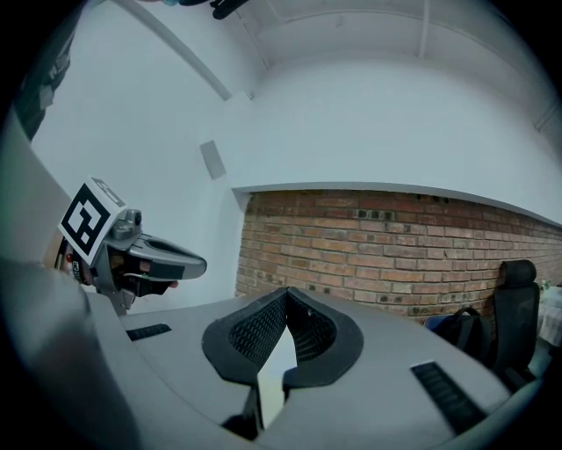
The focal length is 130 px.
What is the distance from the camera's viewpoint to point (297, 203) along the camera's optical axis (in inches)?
30.21

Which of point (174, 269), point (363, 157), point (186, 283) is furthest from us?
point (186, 283)

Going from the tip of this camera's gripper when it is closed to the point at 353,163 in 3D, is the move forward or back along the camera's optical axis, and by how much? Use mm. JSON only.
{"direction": "forward", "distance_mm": 429}

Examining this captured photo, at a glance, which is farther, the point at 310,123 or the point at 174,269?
the point at 310,123

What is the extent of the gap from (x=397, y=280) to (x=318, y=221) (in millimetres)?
502

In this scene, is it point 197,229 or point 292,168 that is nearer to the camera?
point 292,168

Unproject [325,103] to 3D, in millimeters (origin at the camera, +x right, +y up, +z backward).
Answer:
(246, 756, -645)

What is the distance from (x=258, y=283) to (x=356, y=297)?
552 millimetres

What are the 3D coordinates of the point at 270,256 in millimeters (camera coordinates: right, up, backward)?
(-94, -191, -773)

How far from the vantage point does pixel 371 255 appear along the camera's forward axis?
57.4 cm

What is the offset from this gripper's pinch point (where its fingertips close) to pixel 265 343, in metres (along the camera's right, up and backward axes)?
(-0.007, -0.030, 0.032)

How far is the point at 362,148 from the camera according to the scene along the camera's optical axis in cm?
52.9

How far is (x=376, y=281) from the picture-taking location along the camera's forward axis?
540mm

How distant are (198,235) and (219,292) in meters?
0.38

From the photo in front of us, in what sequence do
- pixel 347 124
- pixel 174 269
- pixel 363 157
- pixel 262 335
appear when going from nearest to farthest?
pixel 262 335 < pixel 174 269 < pixel 363 157 < pixel 347 124

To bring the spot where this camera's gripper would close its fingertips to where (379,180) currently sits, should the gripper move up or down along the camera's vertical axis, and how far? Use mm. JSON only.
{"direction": "up", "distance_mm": 237}

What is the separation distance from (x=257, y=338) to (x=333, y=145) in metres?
0.74

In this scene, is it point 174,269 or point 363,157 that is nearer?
point 174,269

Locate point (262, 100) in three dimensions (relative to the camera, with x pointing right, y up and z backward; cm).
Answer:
(-19.1, 103.0, -86.6)

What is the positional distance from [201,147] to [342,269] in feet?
3.50

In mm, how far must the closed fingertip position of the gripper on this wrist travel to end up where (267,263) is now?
696

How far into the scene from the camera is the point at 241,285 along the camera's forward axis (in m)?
0.81

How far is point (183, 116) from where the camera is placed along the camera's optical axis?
540mm

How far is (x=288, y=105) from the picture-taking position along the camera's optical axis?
74.9 centimetres

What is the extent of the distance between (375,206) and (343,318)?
70.2 centimetres

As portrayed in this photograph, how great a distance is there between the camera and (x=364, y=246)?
0.59 m

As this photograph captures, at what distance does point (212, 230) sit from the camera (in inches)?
28.08
